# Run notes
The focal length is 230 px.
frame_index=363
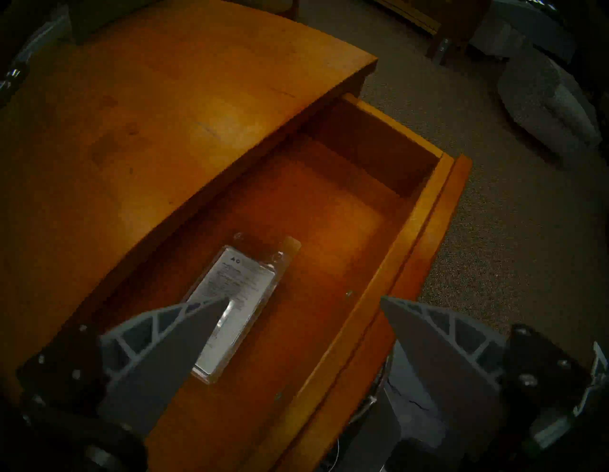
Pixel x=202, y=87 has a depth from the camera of 181 mm.
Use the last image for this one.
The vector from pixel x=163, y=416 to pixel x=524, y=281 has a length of 1314 mm.
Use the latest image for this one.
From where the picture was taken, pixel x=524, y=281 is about 869 mm away.
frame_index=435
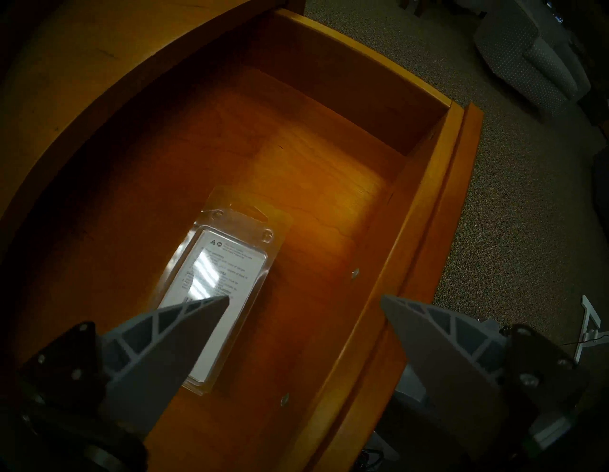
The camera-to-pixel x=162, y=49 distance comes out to 116 mm.
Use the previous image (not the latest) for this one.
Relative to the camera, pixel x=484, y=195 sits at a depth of 1031 mm.
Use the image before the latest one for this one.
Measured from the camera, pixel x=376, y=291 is 156 mm away.
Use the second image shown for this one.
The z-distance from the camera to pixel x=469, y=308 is 774 mm.
